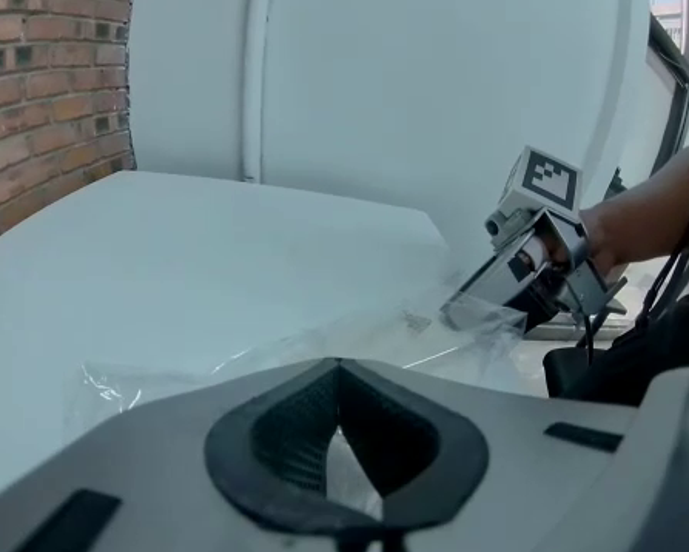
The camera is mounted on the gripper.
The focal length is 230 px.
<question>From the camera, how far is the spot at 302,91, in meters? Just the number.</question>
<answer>0.411</answer>
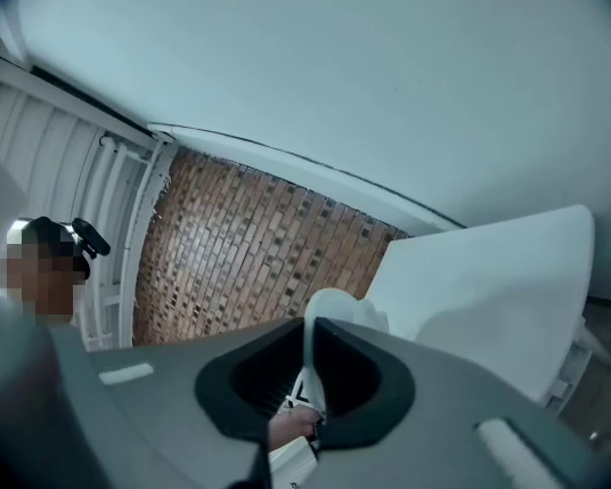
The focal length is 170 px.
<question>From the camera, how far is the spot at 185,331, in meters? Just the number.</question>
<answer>1.144</answer>
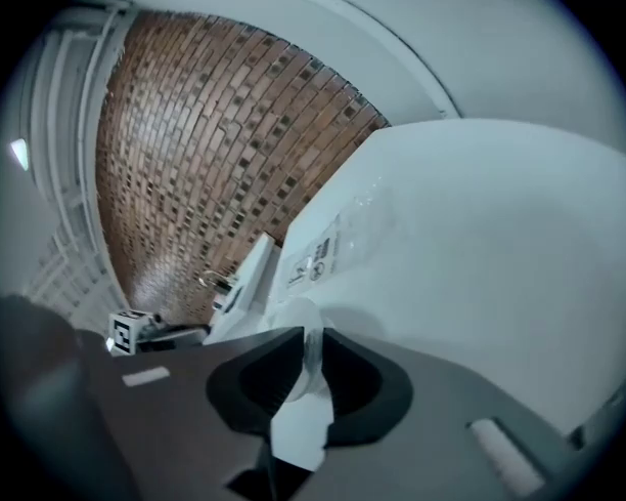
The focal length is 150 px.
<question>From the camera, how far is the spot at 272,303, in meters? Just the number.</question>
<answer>0.393</answer>
